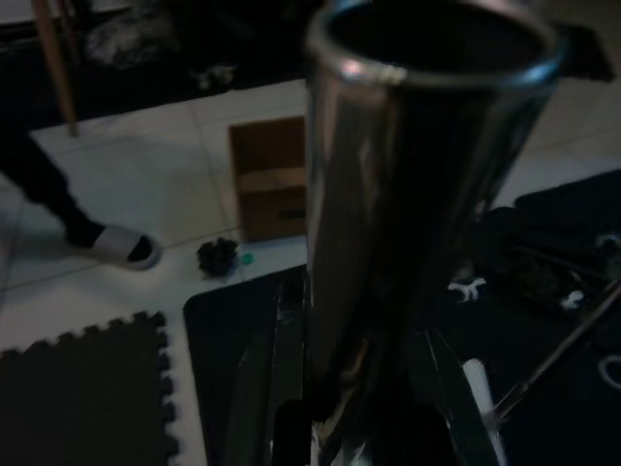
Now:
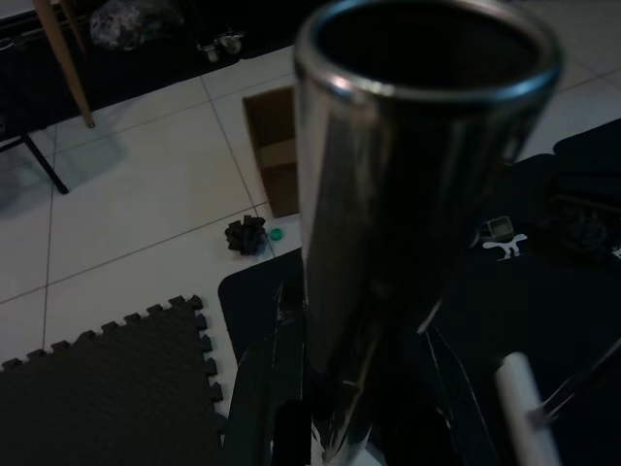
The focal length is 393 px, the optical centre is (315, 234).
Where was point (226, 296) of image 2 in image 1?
[191, 316]
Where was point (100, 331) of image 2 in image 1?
[54, 342]
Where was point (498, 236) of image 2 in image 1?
[460, 278]
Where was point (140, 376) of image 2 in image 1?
[90, 390]
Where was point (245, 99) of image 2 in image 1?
[230, 127]
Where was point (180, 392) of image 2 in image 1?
[132, 410]
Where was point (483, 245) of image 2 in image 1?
[448, 286]
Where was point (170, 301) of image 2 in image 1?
[132, 316]
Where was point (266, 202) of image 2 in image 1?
[240, 227]
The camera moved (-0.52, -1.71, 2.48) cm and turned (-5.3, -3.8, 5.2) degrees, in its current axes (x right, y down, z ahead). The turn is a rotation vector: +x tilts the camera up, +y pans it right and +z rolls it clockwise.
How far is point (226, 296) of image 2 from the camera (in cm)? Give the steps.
Match in image 1: (191, 316)
Lens distortion: small
Without the rotation = (191, 316) rotated by (5.3, 3.8, -5.2) degrees = (227, 287)
Disparity in y = 287 − 296 = -9 px, too small to triangulate
Depth by eye ≈ 89.1 cm
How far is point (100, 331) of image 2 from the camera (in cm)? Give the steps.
Match in image 1: (54, 342)
Lens distortion: small
Without the rotation = (54, 342) rotated by (5.3, 3.8, -5.2) degrees = (104, 321)
Disparity in y = 321 − 331 = -10 px
Pixels from centre = 321 − 234 = 87 px
Depth = (focal length × move down − pixels from centre × move ahead) / disparity = (393 × (-1.71) − 87 × 2.48) / (-10) = (-672.03 − 215.76) / (-10) = -887.79 / (-10) = 88.8 cm
